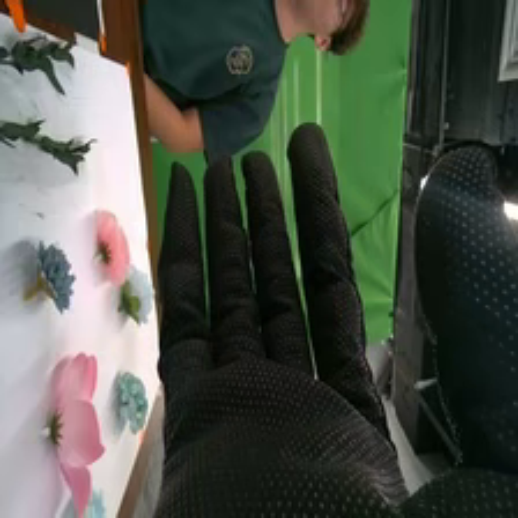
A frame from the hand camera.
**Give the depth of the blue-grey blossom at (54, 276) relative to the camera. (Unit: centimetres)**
19.3

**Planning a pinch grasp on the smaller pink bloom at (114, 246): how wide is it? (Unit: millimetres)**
32

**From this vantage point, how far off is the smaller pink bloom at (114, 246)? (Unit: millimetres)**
280

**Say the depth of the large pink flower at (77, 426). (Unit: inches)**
8.0

